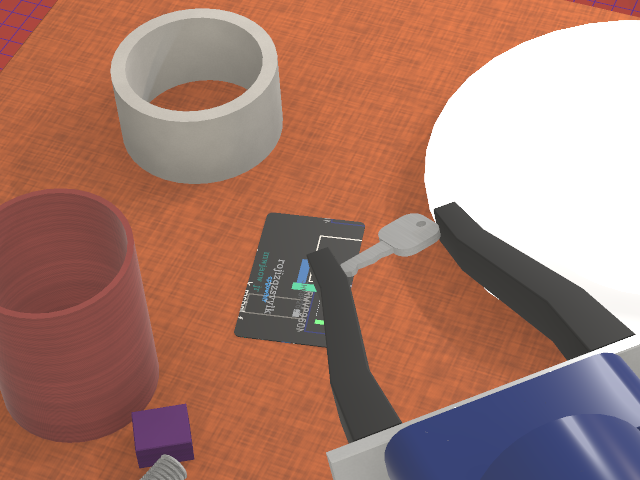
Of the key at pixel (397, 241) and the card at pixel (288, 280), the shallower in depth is the key.
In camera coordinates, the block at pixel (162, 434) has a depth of 768mm.
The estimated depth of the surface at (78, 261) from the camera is 801mm.
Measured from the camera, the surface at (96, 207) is 764mm away.
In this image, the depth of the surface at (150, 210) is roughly 885mm.
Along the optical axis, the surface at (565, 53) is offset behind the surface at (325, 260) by 310mm.
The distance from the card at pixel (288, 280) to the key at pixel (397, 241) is 223mm.
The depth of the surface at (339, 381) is 553mm.
